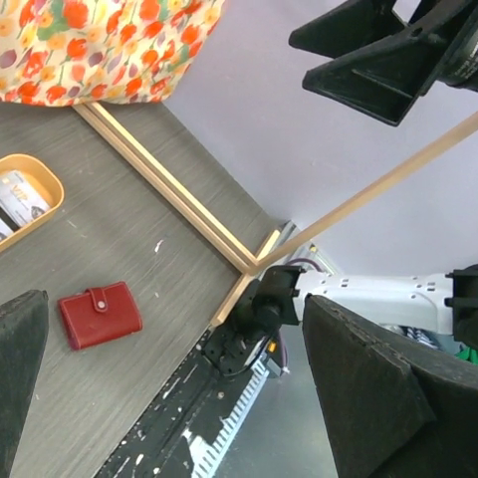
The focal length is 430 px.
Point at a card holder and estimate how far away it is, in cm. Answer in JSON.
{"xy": [100, 315], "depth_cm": 58.8}
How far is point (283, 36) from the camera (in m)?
0.75
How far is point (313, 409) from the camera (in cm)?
72.8
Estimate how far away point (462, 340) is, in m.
0.50
